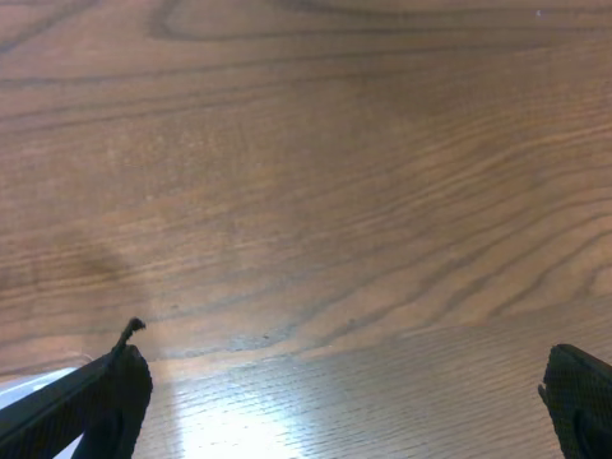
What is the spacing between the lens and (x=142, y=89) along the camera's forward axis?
1.033ft

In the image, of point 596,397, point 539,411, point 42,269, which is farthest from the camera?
point 42,269

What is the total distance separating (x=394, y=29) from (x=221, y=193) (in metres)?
0.18

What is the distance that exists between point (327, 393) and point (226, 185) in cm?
16.7

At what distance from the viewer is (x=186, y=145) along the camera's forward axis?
0.31 meters

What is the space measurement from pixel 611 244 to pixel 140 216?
352 millimetres

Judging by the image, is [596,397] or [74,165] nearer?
[596,397]

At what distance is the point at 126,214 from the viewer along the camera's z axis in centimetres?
31.1

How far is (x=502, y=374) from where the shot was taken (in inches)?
11.50

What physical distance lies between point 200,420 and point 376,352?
0.13m

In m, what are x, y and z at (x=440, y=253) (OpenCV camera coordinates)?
(0.100, 0.017, 0.299)

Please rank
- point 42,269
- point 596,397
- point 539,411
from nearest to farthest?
1. point 596,397
2. point 539,411
3. point 42,269

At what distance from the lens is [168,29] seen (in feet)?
1.04

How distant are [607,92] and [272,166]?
0.874ft

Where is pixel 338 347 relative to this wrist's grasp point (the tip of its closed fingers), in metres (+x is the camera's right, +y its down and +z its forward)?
(0.016, 0.051, 0.204)

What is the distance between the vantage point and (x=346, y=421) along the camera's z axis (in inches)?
11.65

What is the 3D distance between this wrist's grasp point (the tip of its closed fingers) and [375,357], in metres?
0.21

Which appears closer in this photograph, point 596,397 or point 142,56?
point 596,397

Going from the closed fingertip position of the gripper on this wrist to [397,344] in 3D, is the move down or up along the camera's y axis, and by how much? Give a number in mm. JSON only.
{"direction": "down", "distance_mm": 50}

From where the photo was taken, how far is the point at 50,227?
12.33 inches

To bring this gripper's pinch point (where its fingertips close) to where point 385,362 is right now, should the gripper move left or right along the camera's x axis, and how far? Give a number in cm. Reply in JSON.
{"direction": "right", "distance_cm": 5.0}

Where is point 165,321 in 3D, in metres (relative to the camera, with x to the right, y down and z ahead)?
(-0.100, 0.066, 0.306)

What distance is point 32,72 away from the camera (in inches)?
12.56

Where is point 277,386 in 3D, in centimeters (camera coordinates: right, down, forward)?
(-2.0, 11.3, 29.9)

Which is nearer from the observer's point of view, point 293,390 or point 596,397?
point 596,397

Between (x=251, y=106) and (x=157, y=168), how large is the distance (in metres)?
0.08

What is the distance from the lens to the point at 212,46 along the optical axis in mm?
314
